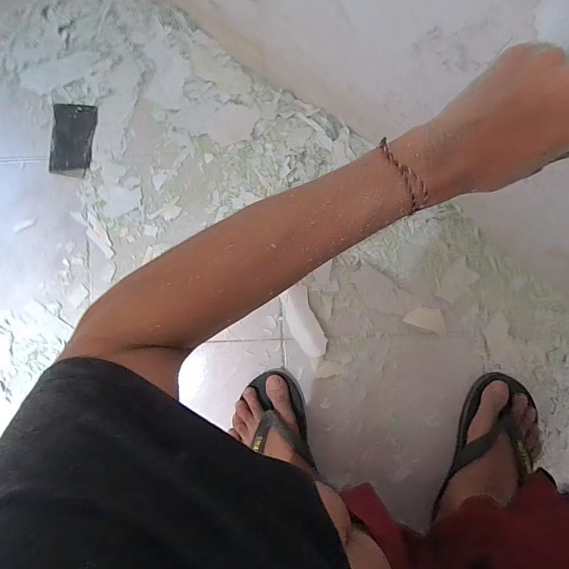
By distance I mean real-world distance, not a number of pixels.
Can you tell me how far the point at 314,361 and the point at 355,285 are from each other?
131 mm

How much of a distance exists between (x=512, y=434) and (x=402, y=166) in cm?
45.0

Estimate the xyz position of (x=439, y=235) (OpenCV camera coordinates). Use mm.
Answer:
(235, -74, 549)

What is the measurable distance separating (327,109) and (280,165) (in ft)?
0.337

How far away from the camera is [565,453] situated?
0.527 metres

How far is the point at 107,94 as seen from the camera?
0.568 metres

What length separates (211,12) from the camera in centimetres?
50.4

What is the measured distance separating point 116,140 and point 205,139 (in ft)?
0.459

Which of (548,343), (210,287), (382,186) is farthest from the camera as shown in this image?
(548,343)

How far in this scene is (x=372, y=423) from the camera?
1.778 feet

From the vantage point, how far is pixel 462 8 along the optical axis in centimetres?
26.8

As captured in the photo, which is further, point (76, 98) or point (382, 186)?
point (76, 98)

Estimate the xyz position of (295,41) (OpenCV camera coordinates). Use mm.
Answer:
(13, -292, 434)

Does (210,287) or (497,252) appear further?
(497,252)

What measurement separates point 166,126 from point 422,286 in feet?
1.526

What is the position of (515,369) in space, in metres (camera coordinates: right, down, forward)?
(0.342, 0.126, 0.535)

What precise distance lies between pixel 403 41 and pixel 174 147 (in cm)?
36.7

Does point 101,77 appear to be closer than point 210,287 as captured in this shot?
No

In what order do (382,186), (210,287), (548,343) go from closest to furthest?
(210,287) → (382,186) → (548,343)

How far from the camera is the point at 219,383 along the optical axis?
545 millimetres

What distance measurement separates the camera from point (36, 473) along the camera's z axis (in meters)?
0.138

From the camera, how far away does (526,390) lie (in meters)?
0.519

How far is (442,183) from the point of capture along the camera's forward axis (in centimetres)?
23.6
